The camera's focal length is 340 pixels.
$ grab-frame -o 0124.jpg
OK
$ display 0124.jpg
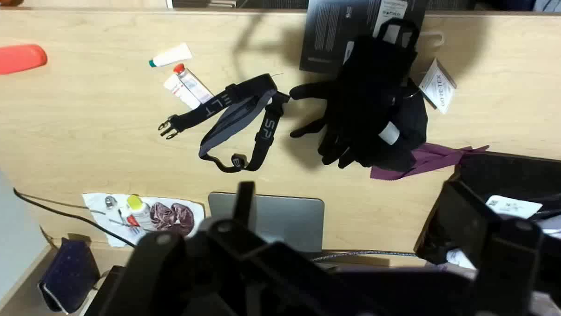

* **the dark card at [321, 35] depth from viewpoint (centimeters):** 48.6
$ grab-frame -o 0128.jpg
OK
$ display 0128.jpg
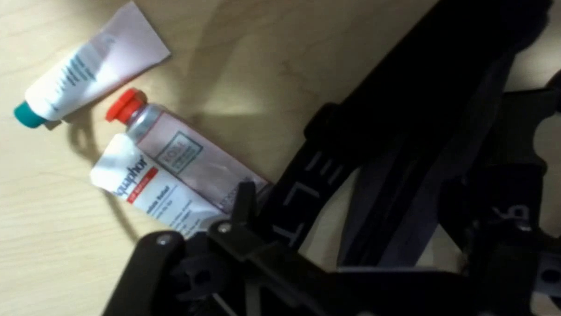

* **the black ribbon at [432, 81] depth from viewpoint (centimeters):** 14.1
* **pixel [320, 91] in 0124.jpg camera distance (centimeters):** 53.1
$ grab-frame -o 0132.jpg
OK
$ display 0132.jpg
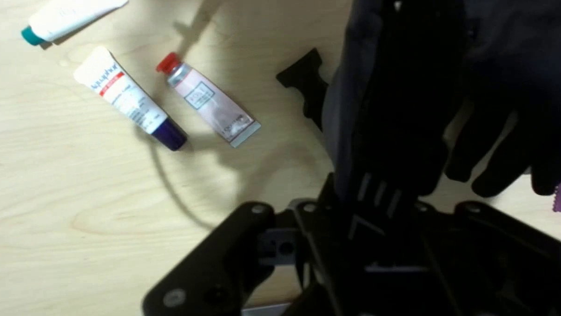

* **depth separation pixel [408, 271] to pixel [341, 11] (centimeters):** 13.1
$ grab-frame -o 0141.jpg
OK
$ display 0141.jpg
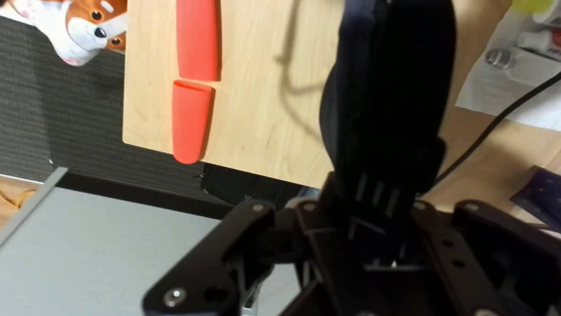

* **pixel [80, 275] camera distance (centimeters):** 109.9
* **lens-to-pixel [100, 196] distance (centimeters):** 134.8
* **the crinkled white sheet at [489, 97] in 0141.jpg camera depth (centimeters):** 39.8
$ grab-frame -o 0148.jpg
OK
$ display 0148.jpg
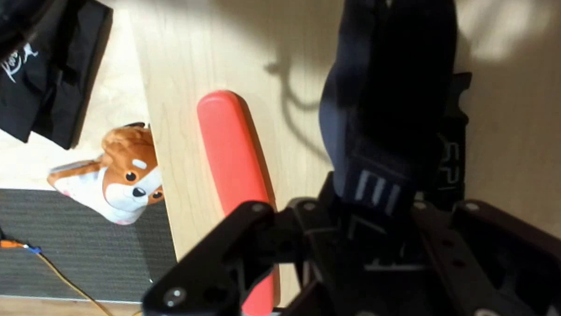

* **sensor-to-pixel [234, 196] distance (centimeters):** 29.3
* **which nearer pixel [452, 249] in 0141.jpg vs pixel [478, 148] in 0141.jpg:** pixel [452, 249] in 0141.jpg
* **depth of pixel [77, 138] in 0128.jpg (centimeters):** 16.3
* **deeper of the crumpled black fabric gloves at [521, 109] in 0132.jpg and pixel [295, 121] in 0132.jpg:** pixel [295, 121] in 0132.jpg
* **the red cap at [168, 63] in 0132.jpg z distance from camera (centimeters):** 24.1
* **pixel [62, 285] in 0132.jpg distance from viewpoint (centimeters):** 33.4
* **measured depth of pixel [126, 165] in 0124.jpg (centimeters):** 70.2
